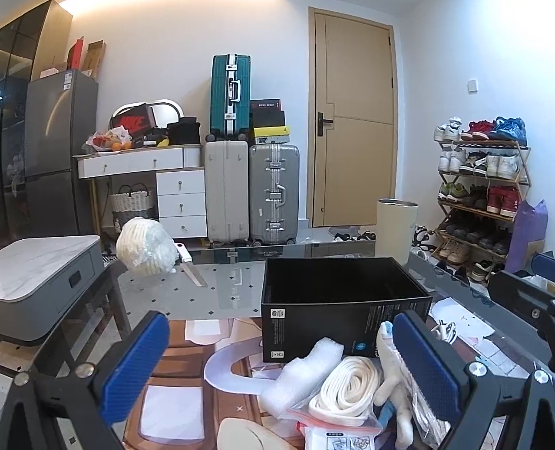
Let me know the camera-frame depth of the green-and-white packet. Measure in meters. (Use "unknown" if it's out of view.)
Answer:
unknown
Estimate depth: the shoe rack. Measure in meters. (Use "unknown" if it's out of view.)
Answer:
1.28 m
